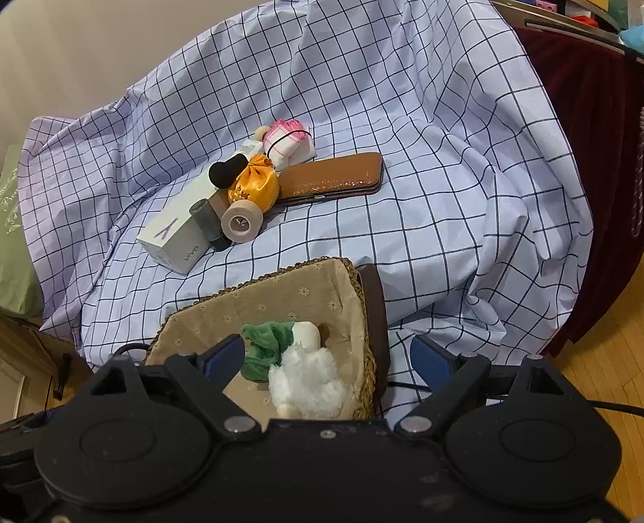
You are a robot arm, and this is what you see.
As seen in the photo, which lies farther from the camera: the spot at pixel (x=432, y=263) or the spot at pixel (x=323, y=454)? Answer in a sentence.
I'd go with the spot at pixel (x=432, y=263).
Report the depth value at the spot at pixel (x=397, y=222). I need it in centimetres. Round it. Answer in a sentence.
It's 32 centimetres away.
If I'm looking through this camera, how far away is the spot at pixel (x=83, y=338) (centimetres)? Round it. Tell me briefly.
38 centimetres.
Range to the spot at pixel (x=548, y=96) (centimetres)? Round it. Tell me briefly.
About 21 centimetres from the camera.
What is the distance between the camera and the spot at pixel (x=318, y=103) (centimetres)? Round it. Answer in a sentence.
The depth is 52 centimetres.
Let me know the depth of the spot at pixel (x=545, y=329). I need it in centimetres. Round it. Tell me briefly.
Estimated at 29 centimetres.
